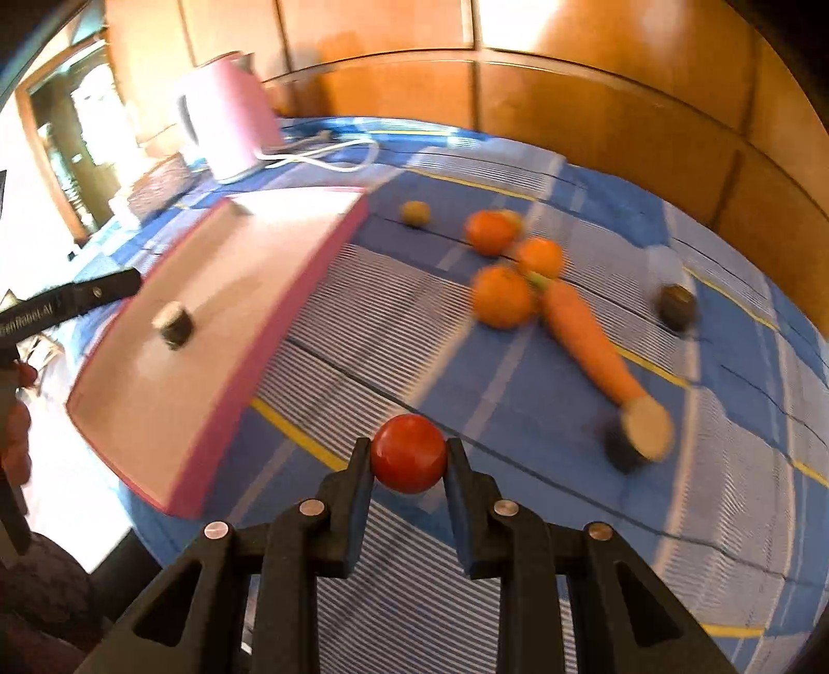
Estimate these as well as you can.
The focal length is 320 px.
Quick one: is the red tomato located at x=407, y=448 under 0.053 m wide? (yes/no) Yes
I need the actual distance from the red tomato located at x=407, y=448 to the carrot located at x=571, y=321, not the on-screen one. 13.2 cm
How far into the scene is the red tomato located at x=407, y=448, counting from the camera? 10.7 cm
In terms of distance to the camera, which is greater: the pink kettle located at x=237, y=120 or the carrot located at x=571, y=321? The pink kettle
